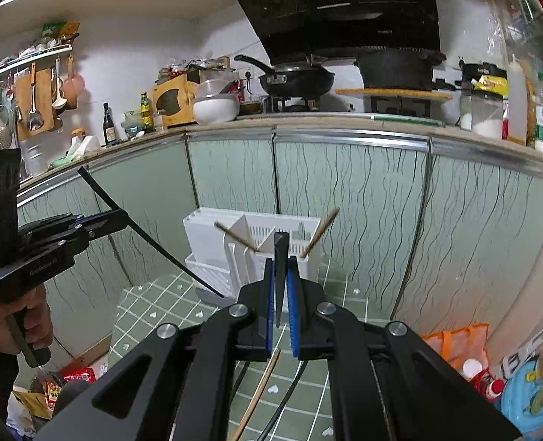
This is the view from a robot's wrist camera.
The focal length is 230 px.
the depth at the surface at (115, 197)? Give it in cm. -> 70.3 cm
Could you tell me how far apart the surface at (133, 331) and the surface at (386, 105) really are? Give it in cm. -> 102.3 cm
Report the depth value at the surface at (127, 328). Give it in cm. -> 38.2 cm
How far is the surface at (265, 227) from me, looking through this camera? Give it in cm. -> 40.8 cm
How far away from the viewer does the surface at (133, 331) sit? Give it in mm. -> 377 mm
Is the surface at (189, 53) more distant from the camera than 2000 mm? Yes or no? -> no
